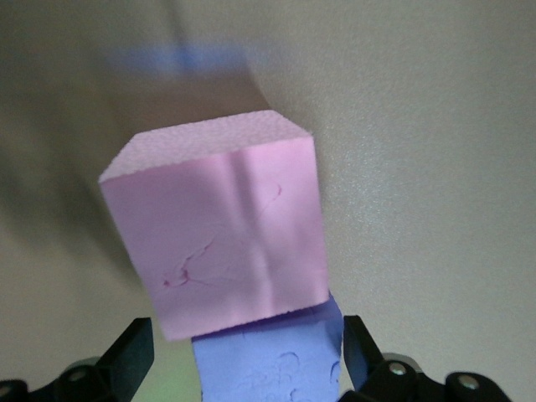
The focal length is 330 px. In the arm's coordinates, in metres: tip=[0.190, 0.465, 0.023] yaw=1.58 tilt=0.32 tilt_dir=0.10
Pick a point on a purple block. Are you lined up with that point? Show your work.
Purple block: at (272, 365)
Where the gripper would land: (248, 320)
Error right in the picture ≈ 0.011 m
Error up in the picture ≈ 0.009 m (as if seen from straight overhead; perspective puts the point's pixel below the landing spot)
Picture right, in the arm's axes = (cos(yaw), sin(yaw)) = (cos(1.58), sin(1.58)) = (-0.009, 1.000)
Picture up, in the arm's axes = (-sin(yaw), cos(yaw)) = (-1.000, -0.009)
Move = error right × picture right + error up × picture up = 0.011 × (-0.009, 1.000) + 0.009 × (-1.000, -0.009) = (-0.009, 0.011) m
Goal = tip + move = (0.190, 0.465) + (-0.009, 0.011) = (0.181, 0.476) m
Distance to move = √((-0.009)² + 0.011²) = 0.014 m
Lined up (within 0.02 m)? 0.014 < 0.02, so yes
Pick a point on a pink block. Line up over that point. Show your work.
Pink block: at (219, 234)
Where the gripper would land: (248, 320)
Error right in the picture ≈ -0.005 m
Error up in the picture ≈ 0.072 m
Picture right, in the arm's axes = (cos(yaw), sin(yaw)) = (cos(1.58), sin(1.58)) = (-0.009, 1.000)
Picture up, in the arm's axes = (-sin(yaw), cos(yaw)) = (-1.000, -0.009)
Move = error right × picture right + error up × picture up = -0.005 × (-0.009, 1.000) + 0.072 × (-1.000, -0.009) = (-0.072, -0.006) m
Goal = tip + move = (0.190, 0.465) + (-0.072, -0.006) = (0.118, 0.459) m
Distance to move = √((-0.072)² + (-0.006)²) = 0.072 m
Lined up before moving (within 0.02 m)? 0.072 ≥ 0.02, so no
